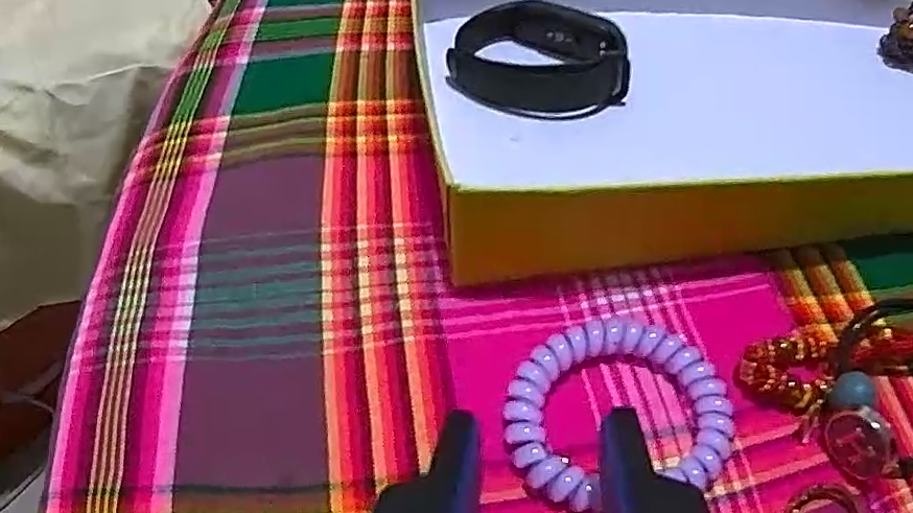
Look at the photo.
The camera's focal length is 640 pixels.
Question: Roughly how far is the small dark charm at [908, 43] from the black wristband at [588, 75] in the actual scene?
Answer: Just about 17.8 centimeters.

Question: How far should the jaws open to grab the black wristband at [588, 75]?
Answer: About 6.3 centimeters.

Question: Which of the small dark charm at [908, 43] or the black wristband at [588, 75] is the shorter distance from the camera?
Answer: The black wristband is closest.

